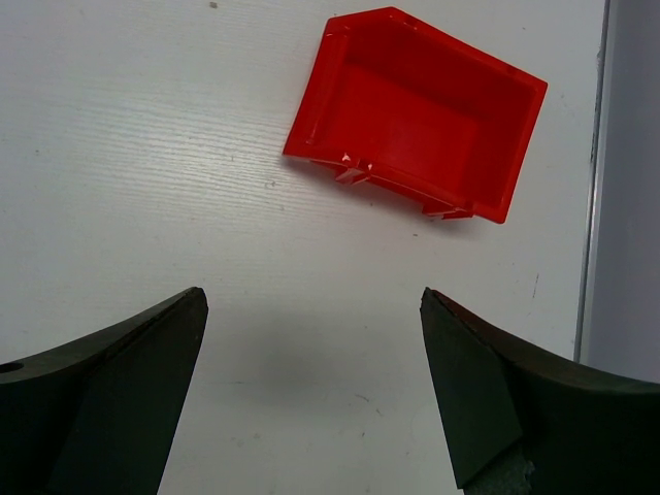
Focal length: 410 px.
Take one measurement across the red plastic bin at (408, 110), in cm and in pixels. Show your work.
Actual size ≈ 18.1 cm
Opposite edges: (312, 73), (524, 154)
Size in pixels = √((524 − 312)² + (154 − 73)²) = 227 px
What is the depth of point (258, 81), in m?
0.349
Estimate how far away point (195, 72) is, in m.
0.338
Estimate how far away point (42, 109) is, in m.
0.317
